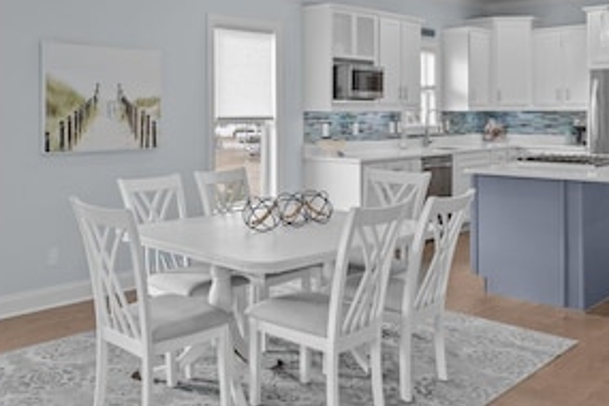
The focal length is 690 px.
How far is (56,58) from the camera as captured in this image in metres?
4.44

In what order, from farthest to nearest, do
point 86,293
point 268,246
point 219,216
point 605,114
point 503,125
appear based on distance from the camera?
1. point 503,125
2. point 605,114
3. point 86,293
4. point 219,216
5. point 268,246

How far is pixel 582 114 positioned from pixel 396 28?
9.58ft

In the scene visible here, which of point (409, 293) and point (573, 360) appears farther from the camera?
point (573, 360)

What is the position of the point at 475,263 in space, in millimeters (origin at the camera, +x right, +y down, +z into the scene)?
(1268, 436, 5815)

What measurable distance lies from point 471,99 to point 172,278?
5.84 meters

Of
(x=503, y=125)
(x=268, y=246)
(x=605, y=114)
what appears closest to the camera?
(x=268, y=246)

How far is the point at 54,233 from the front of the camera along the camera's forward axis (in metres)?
4.62

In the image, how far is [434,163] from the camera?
7497mm

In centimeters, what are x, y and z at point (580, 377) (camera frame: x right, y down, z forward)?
(137, 86, 406)

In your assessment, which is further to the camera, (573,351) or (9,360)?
(573,351)

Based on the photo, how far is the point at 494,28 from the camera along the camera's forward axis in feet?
29.0

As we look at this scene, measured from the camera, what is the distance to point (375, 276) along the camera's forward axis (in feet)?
10.7

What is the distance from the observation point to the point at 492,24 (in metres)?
8.84

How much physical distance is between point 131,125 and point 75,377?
6.77 feet

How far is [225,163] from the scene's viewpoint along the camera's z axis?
5975 millimetres

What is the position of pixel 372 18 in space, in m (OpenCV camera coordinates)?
(0.66, -1.86, 7.02)

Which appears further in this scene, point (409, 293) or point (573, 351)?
point (573, 351)

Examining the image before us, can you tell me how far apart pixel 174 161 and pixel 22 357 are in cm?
211

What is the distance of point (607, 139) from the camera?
319 inches

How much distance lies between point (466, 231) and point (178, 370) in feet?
18.0

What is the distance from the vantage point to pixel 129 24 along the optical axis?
4916 millimetres

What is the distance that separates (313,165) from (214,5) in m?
1.89
